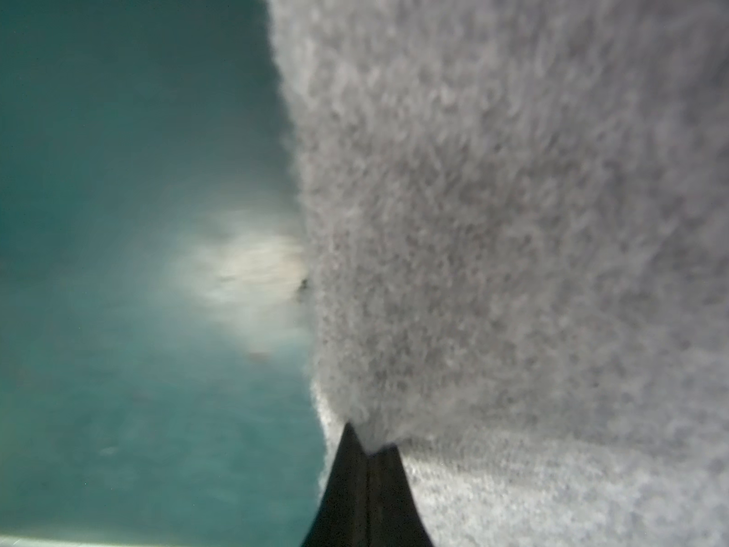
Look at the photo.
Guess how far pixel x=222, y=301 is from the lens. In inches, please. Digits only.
4.1
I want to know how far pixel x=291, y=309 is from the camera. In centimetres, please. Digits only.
10.4
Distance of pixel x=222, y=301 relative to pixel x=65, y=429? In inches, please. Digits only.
4.2
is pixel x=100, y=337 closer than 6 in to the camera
Yes
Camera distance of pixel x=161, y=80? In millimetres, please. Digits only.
75
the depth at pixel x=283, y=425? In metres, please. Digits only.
0.129
